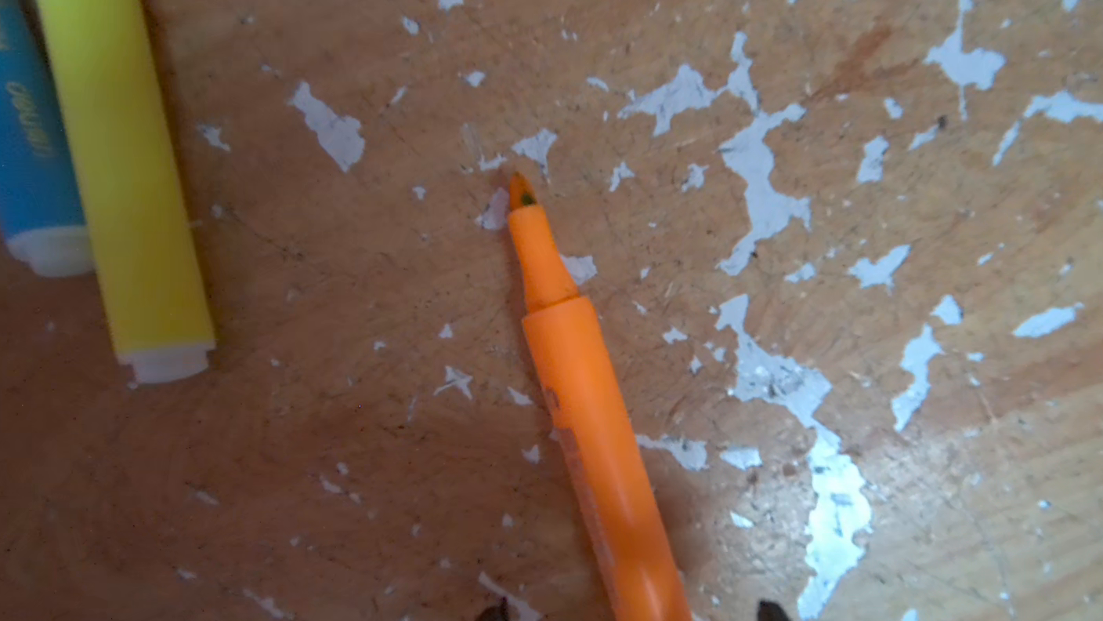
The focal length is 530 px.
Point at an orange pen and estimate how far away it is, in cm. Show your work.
Location: (606, 466)
Opposite edges: (574, 494), (646, 471)
Size in pixels = √((646 - 574)² + (494 - 471)²) = 76 px
Physical size ≈ 1.6 cm
Distance = focal length · physical size / size in pixels = 530 · 1.6 / 76 = 11.2 cm
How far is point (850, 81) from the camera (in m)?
0.118
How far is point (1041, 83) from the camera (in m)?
0.120
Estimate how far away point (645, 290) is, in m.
0.118
